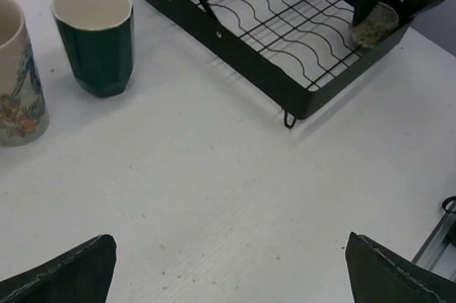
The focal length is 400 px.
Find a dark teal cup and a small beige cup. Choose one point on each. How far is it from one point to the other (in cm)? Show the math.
Dark teal cup: at (92, 12), depth ≈ 44.6 cm
Small beige cup: at (11, 108), depth ≈ 39.3 cm
Gap across the image ≈ 13.6 cm
Depth gap = 44.6 − 39.3 = 5.3 cm
Total distance = √(gap across the image² + depth gap²) = √(13.6² + 5.3²) = 14.6 cm
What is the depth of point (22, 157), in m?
0.44
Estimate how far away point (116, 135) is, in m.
0.47
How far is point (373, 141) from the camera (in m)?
0.54
